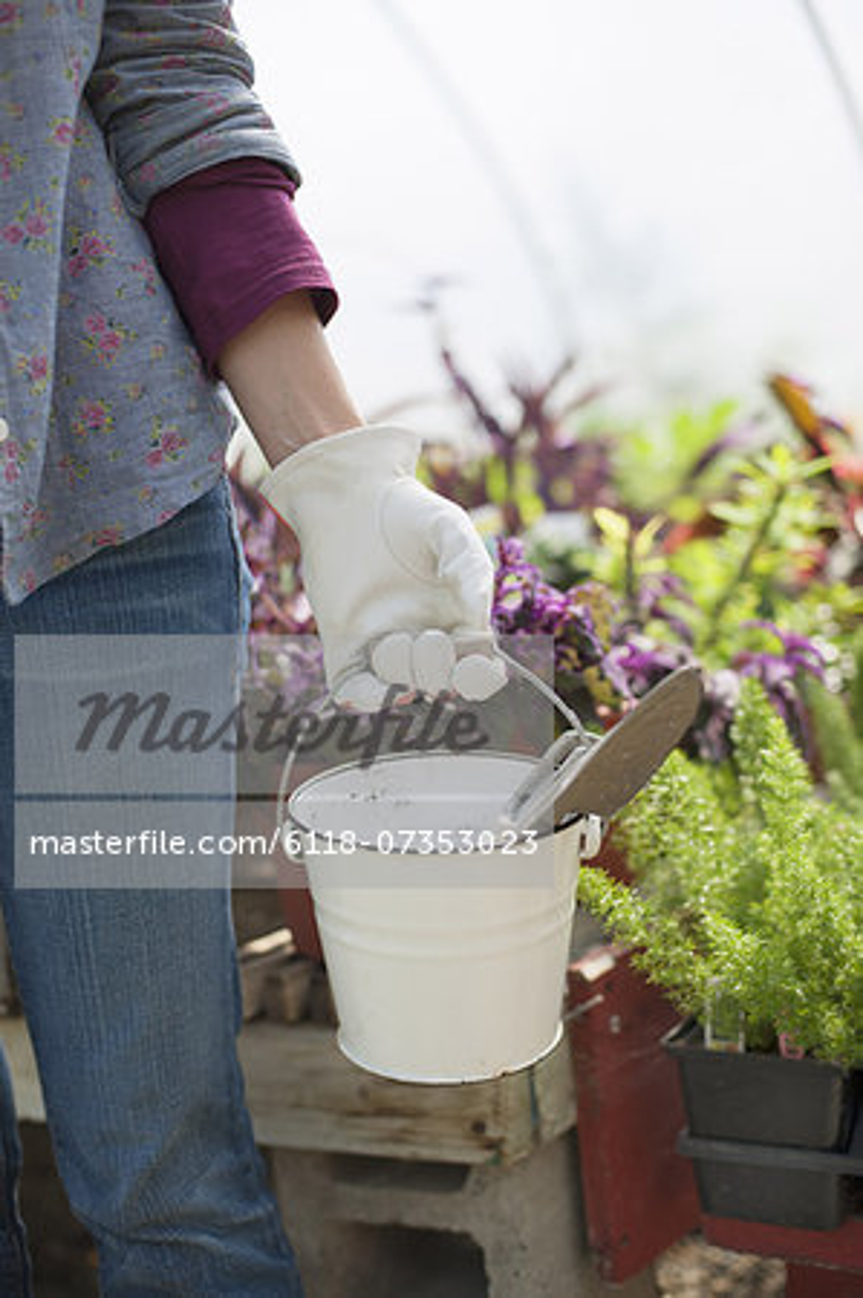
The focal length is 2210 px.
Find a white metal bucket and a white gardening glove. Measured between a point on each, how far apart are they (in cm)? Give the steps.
White metal bucket: pixel (437, 915), depth ≈ 115.9 cm
White gardening glove: pixel (388, 569), depth ≈ 116.5 cm
Offset in the image plane ≈ 18.4 cm
Depth offset = 116.5 − 115.9 = 0.6 cm
Straight-line distance = √(offset in the image plane² + depth offset²) = √(18.4² + 0.6²) = 18.4 cm
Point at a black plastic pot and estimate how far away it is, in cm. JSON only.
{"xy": [763, 1094], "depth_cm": 132.1}
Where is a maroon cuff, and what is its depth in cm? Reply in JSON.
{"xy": [235, 249], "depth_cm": 116.6}
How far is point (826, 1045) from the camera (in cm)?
127.9
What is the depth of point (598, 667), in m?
1.527
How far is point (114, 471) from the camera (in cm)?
116.0
